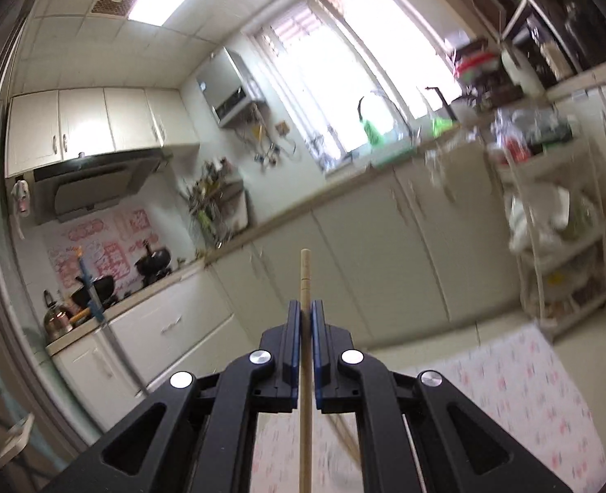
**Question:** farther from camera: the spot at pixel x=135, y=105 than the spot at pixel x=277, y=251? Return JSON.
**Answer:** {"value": true}

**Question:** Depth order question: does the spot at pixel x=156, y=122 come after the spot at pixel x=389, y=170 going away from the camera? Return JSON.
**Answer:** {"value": true}

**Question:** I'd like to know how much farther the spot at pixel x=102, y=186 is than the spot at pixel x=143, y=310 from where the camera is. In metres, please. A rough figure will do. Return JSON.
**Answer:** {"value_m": 0.2}

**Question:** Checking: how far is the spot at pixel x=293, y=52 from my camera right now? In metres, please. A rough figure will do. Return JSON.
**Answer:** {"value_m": 1.4}

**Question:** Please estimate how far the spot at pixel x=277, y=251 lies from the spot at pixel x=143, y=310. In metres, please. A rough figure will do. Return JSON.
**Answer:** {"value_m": 0.7}

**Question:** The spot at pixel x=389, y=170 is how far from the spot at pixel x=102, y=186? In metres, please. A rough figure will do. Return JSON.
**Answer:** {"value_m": 1.7}

